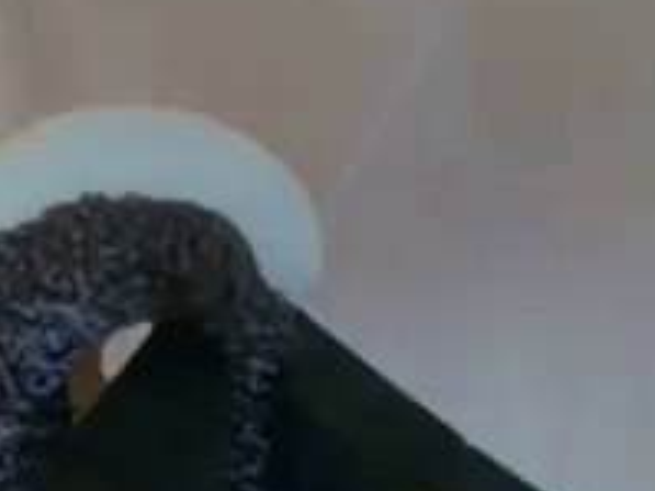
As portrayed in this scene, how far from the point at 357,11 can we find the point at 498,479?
0.198 feet

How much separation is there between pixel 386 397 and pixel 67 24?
64 mm

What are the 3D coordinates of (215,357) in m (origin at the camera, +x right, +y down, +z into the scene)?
(-0.010, 0.009, 0.089)

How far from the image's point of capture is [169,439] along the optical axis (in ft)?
0.242

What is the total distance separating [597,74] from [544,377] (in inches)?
1.43

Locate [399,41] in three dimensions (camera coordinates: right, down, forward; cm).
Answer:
(0.7, -2.2, 11.7)

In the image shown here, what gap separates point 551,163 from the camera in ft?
0.396

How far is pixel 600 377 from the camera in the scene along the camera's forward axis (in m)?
0.130

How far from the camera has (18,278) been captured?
0.319 feet

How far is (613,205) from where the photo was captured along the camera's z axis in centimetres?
12.2

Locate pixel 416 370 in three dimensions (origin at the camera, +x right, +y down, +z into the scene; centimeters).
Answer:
(1.0, 1.5, 13.2)

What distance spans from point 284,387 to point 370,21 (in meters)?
0.045

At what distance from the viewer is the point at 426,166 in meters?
0.122

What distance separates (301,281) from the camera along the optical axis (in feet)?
0.375

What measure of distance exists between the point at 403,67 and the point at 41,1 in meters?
0.043

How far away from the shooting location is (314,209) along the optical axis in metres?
0.124

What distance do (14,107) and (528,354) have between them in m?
0.067

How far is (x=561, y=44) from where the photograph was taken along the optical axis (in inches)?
4.55
